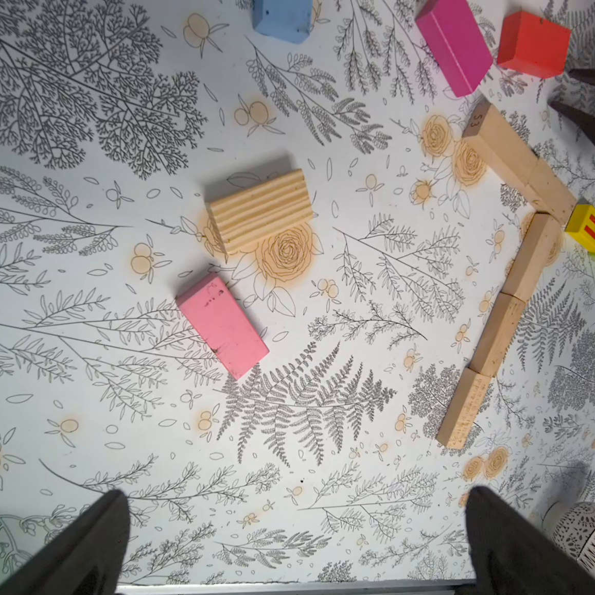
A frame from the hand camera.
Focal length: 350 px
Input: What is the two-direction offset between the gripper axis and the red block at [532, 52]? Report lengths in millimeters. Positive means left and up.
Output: (-179, 130)
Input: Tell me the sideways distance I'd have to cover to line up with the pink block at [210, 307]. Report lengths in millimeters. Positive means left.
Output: 48
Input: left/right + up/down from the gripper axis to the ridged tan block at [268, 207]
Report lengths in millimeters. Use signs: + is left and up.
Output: (14, 45)
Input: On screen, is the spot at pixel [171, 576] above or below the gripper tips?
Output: below
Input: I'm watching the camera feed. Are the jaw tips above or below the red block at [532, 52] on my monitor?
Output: below
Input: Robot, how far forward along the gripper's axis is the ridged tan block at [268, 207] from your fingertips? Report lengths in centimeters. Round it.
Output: 14
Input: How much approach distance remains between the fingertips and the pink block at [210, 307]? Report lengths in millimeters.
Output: 120
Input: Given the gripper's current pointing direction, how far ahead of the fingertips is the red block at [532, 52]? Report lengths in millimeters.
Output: 247
